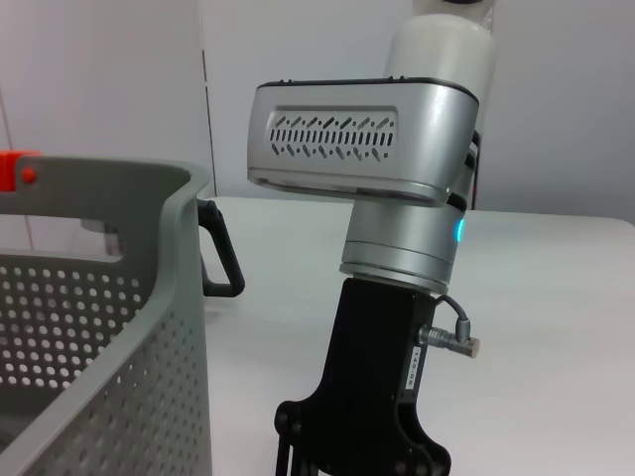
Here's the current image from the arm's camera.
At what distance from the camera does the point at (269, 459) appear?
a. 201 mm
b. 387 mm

b

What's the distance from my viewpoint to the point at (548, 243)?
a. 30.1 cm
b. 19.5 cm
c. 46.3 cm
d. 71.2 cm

d

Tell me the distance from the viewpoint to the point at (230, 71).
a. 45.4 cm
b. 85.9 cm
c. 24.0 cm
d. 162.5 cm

b

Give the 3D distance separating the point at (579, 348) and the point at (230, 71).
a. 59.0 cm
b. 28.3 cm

a

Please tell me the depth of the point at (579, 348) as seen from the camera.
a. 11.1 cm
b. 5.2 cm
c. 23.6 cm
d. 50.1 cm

d

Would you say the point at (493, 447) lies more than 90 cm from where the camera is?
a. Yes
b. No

b

